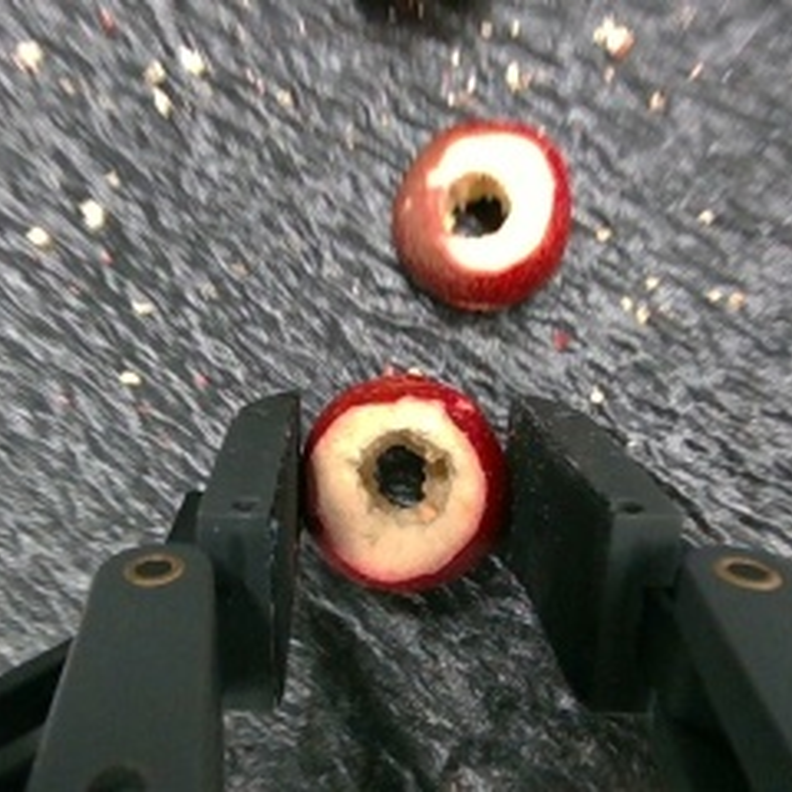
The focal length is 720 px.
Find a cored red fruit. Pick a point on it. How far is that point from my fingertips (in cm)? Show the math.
Where the fingertips would meet: at (397, 450), depth: about 11.2 cm
Cored red fruit: at (433, 453), depth: about 9.1 cm
Ahead = object depth - fingertip depth = 9.1 - 11.2 = -2.1 cm
Right of the fingertips: about 0.3 cm
Down from the fingertips: about -0.1 cm
Distance = sqrt(ahead^2 + right^2 + down^2) = sqrt((-2.1)^2 + 0.3^2 + (-0.1)^2) = 2.1 cm
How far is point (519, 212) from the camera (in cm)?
10.8
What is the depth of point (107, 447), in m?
0.133
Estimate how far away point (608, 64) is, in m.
0.122
